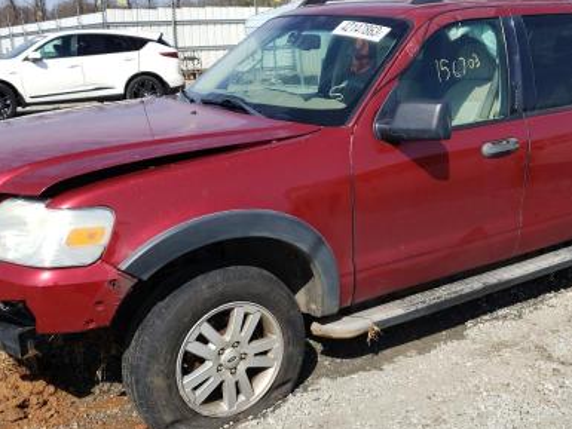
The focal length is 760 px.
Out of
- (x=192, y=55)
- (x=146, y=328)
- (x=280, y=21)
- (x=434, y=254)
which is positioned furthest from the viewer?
(x=192, y=55)

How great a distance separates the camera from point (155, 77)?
1610cm

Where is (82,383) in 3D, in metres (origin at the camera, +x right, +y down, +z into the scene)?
(-1.04, 0.87, 3.97)

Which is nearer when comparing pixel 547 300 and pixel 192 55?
pixel 547 300

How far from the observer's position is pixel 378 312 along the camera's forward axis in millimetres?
3724

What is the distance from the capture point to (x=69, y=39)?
15.3 meters

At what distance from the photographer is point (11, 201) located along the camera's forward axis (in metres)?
3.10

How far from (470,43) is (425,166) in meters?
0.80

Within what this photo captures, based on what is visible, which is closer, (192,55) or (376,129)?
(376,129)

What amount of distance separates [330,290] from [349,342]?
36.2 inches

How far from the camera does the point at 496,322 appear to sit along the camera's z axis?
15.0ft

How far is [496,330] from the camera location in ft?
14.6

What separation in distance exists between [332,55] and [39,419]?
2.32m

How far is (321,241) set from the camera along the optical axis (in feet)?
11.4

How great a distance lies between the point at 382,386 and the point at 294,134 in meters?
1.38

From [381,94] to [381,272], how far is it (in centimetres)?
87

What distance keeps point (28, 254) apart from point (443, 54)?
7.32 ft

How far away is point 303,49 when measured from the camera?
4261mm

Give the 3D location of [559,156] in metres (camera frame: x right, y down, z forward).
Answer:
(1.55, -0.33, 4.21)

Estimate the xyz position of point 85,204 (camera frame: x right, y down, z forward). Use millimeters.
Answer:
(-768, -39, 2993)

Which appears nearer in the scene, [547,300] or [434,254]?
[434,254]

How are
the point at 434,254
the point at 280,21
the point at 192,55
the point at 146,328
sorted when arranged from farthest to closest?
the point at 192,55 > the point at 280,21 > the point at 434,254 > the point at 146,328

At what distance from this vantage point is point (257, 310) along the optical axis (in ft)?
11.2
